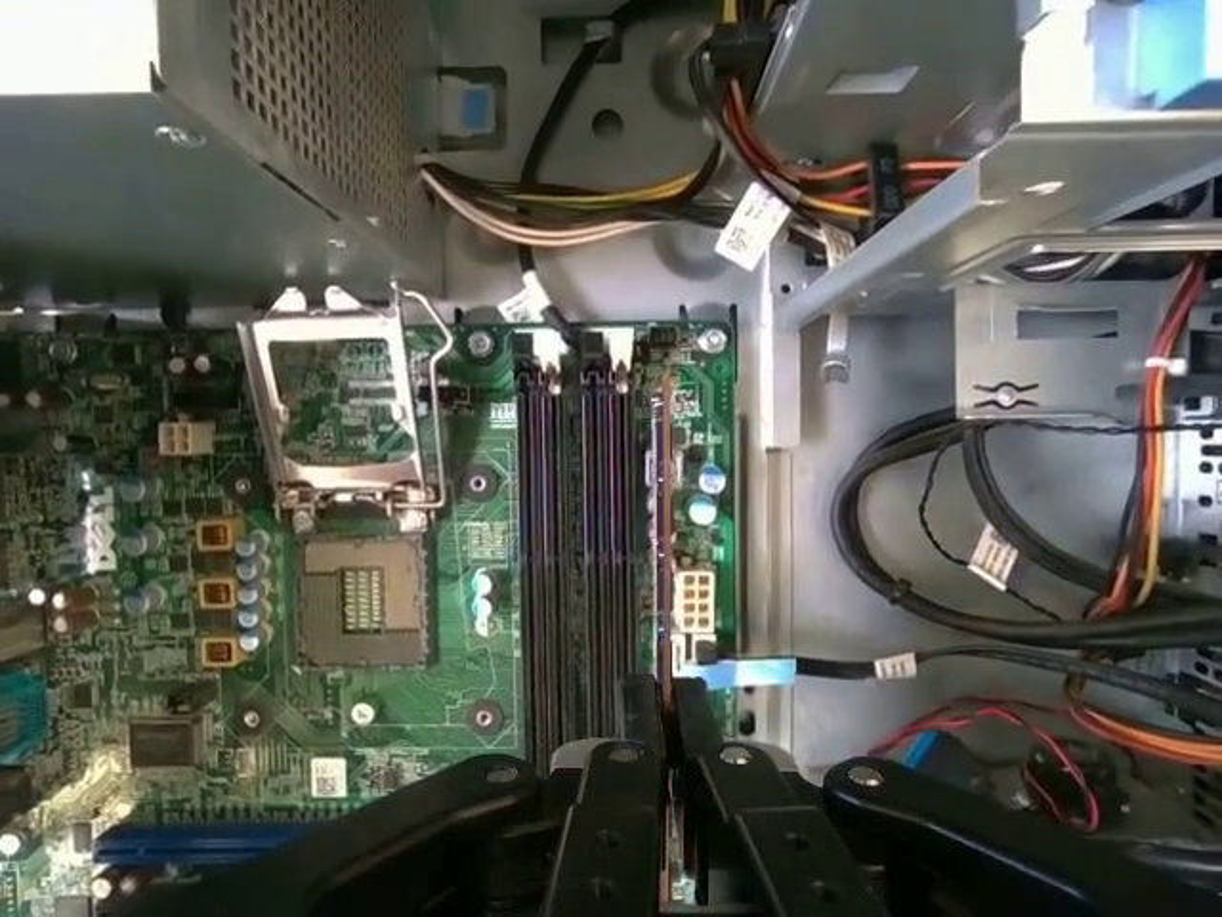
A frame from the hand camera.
What is the distance between the camera and the white connector at <692, 597>, in cm? Round it.
=> 23 centimeters
Find the real distance, not the image one, between the white connector at <692, 597> and the open processor socket at <354, 600>. Give it in cm. Round it.
=> 11 centimeters
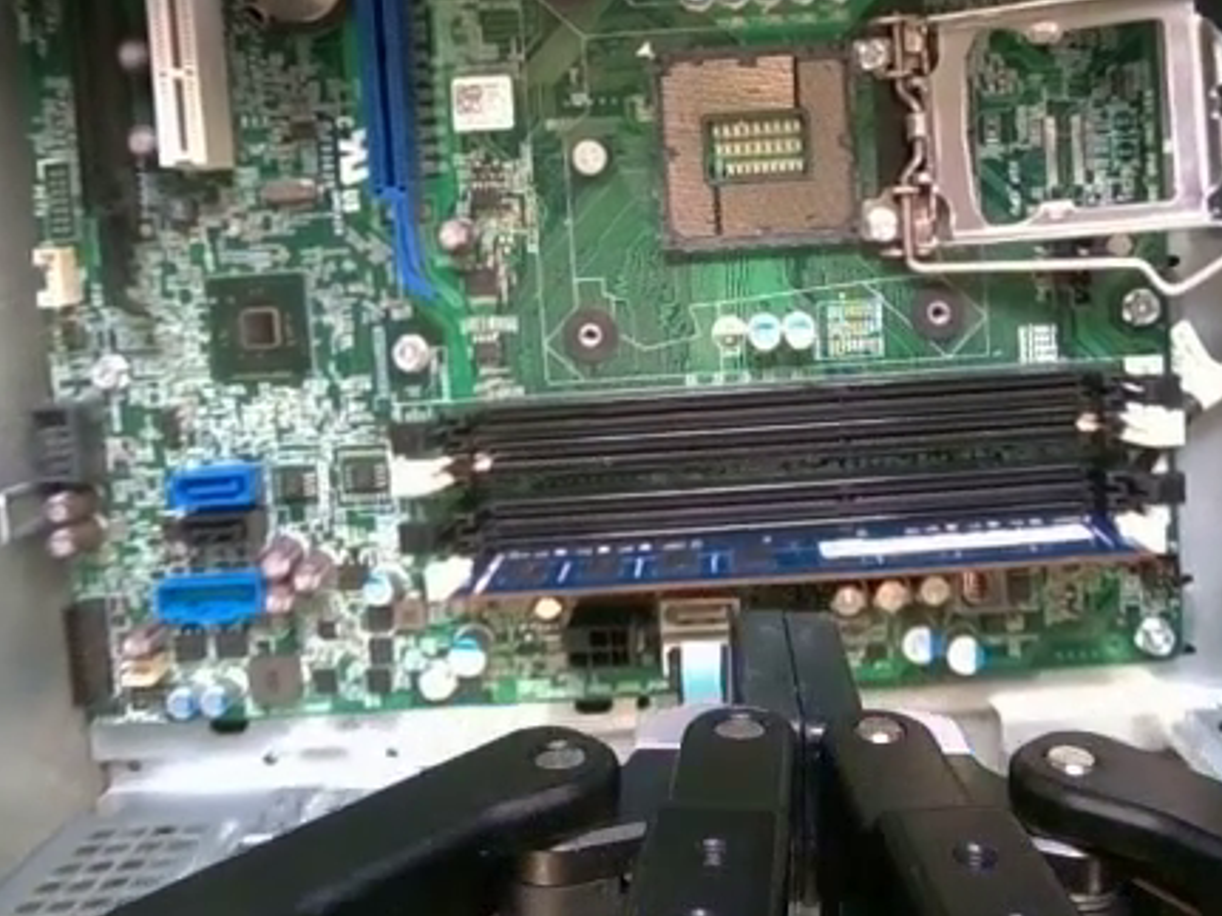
What is the distance between the camera and the ram at <803, 548>, in cm? Round it.
=> 23 centimeters
Find the real distance, not the image one, between the ram at <803, 548> and the bare processor socket at <761, 151>. Give it in cm. Round it.
=> 8 centimeters
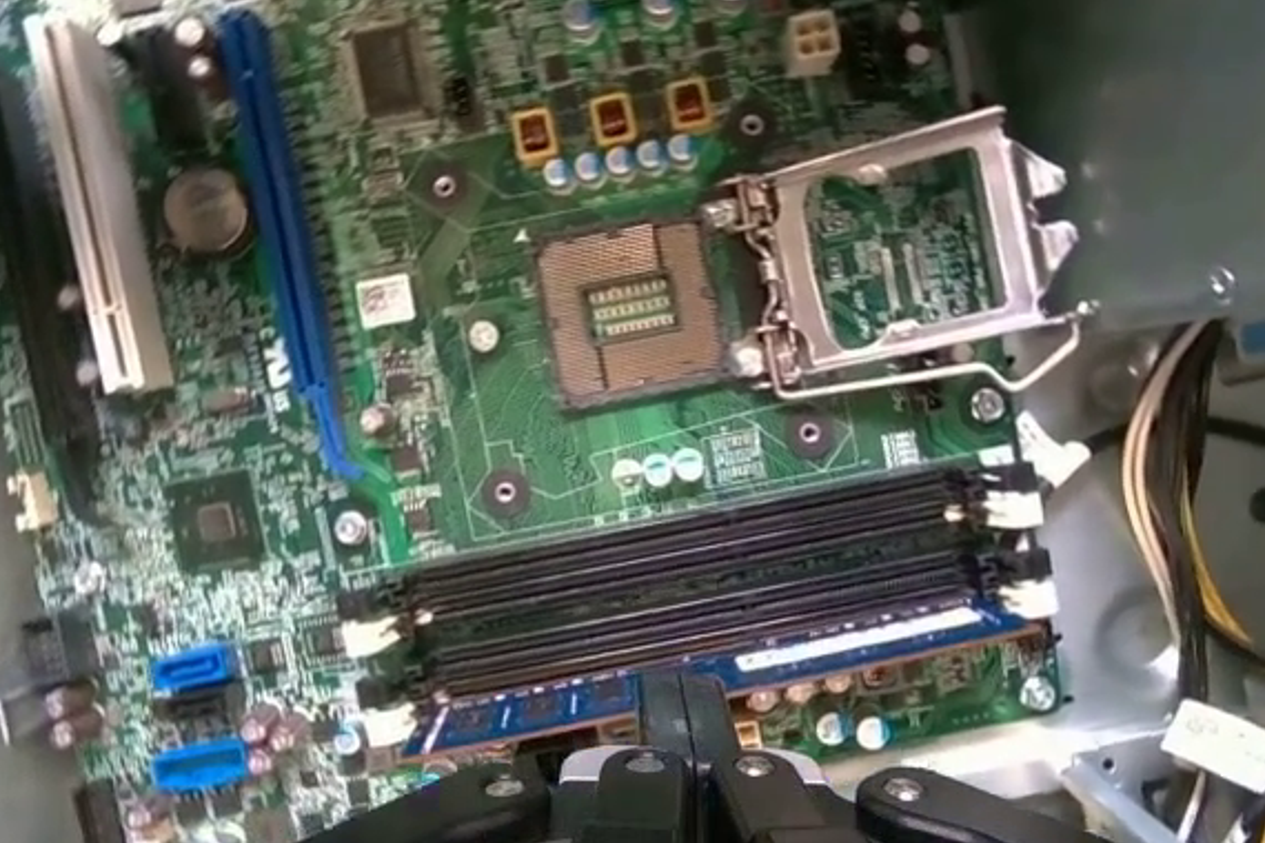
What is the distance between the camera and the ram at <884, 651>, in cm? Round it.
=> 18 centimeters
Find the real distance, not the image one, between the ram at <884, 651> and the open CPU socket at <629, 313>. Give it in cm. Round it.
=> 10 centimeters
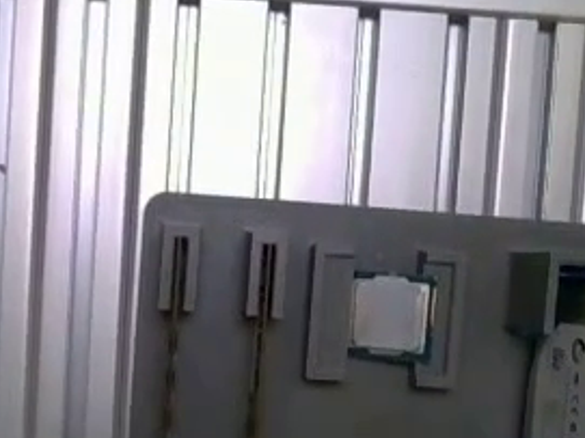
What is the distance between the camera and the square silver processor chip at <387, 313>, in cm? Round it.
=> 36 centimeters
